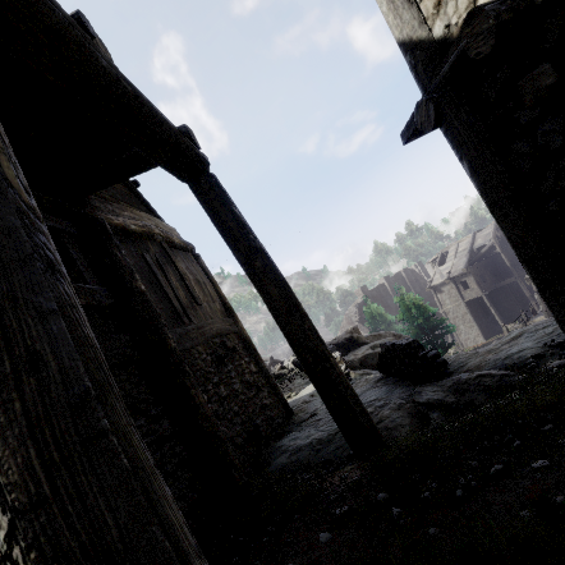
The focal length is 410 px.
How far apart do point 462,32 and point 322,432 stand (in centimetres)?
617

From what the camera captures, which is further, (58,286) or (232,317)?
(232,317)

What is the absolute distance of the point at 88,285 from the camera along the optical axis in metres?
5.27

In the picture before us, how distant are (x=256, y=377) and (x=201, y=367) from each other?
9.16ft

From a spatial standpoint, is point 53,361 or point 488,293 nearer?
point 53,361

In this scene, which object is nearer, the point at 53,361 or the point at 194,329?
the point at 53,361

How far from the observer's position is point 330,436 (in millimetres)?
6994

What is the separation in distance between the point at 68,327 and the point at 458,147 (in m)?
3.64

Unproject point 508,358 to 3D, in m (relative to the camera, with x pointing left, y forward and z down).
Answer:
(-3.64, 6.92, 1.23)

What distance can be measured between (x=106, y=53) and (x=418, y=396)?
20.0ft

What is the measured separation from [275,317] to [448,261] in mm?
45374

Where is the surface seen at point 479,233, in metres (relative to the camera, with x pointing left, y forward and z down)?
(-21.16, 45.33, -5.34)

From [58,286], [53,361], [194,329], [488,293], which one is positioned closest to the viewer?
[53,361]

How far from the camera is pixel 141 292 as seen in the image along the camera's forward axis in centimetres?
608

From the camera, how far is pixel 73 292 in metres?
1.18

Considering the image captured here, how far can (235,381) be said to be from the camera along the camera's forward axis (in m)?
8.67

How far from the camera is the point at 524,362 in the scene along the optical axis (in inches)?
258

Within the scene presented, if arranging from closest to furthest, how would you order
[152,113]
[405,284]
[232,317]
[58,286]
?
[58,286] → [152,113] → [232,317] → [405,284]

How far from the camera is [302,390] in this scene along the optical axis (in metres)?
14.8

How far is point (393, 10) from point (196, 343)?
5945 millimetres

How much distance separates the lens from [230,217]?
224 inches

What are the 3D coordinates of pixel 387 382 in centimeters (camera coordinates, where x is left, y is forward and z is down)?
(-231, 929, 221)

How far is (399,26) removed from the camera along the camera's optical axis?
381 cm
